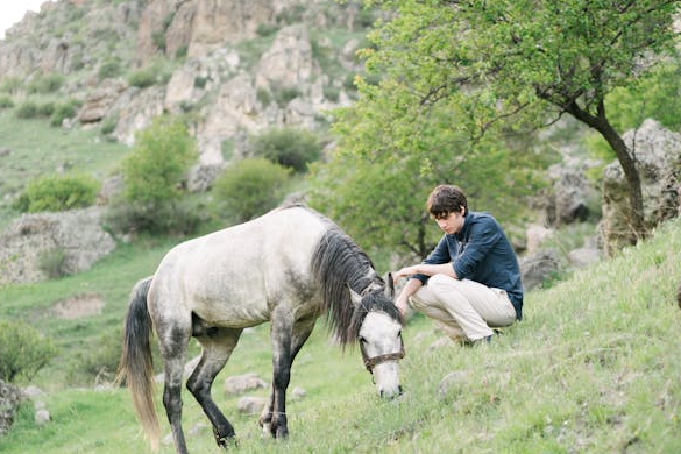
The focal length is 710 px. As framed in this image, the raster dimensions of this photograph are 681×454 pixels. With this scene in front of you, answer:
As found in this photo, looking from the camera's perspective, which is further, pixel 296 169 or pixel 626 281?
pixel 296 169

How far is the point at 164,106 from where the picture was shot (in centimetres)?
7862

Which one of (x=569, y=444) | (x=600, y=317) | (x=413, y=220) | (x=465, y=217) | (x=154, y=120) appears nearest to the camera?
(x=569, y=444)

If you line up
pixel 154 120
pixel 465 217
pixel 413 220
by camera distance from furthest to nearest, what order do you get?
pixel 154 120 > pixel 413 220 > pixel 465 217

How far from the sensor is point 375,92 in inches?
604

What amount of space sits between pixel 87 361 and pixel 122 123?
55421 mm

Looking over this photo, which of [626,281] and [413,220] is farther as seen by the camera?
[413,220]

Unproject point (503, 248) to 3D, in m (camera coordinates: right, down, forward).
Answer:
(1.75, 0.23, 7.57)

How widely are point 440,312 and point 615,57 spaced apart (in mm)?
7993

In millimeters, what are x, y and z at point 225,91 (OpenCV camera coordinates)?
(-11803, -13902, 73830)

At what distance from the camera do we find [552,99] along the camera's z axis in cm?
1405

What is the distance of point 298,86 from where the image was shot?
76676 mm

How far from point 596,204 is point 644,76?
1418 cm

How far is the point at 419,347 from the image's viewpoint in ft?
37.4

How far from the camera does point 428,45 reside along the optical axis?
14087 millimetres

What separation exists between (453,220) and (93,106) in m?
79.8

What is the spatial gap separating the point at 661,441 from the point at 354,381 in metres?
9.93

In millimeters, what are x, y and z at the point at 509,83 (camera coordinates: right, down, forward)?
(3209, -2731, 13492)

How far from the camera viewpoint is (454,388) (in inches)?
242

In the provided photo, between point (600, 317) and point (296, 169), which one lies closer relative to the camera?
point (600, 317)

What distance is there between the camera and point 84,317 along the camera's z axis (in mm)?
33920

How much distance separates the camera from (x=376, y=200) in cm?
2393

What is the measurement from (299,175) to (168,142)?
32.5 ft
